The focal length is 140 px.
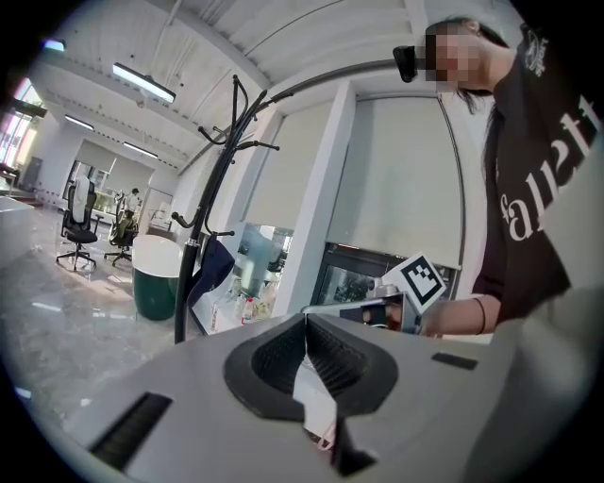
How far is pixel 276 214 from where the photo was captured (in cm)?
107.9

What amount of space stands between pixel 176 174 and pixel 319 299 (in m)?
6.132

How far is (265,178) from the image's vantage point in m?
1.271

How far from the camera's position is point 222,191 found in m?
1.932

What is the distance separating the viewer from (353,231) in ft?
2.674

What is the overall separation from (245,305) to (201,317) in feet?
2.404

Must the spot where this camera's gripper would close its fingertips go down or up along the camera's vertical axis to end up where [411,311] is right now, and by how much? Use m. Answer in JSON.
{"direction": "down", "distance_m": 0.029}

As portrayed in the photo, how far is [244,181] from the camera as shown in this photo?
129.1 centimetres

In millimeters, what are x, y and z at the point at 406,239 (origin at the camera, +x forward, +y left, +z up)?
(657, -542, 12)

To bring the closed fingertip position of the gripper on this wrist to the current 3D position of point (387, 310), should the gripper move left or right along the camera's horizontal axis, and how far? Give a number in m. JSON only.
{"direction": "right", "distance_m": 0.096}

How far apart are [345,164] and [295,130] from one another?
760 mm

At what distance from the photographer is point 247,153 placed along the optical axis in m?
1.356

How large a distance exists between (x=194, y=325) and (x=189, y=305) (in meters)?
1.272

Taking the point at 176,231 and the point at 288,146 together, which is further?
the point at 176,231

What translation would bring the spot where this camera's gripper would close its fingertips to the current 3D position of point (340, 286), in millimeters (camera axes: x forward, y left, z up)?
(844, -249, -262)

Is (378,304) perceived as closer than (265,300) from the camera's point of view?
Yes

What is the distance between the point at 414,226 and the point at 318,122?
1238 mm

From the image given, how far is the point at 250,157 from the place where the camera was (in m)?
1.297

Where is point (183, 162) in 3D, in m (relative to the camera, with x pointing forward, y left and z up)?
(3.347, 3.763, 2.475)

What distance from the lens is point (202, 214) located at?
1.460ft

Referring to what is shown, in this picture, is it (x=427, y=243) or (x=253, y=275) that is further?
(x=253, y=275)

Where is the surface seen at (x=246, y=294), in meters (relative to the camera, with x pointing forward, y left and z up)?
(1.388, 0.596, -0.564)

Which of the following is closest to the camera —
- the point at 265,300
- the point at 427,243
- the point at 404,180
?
the point at 427,243

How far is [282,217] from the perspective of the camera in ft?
3.416

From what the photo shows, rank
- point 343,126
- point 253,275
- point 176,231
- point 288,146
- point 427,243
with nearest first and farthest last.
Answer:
point 427,243, point 343,126, point 288,146, point 253,275, point 176,231

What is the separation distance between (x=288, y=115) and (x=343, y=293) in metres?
2.035

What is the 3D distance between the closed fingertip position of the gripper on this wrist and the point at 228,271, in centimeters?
52.7
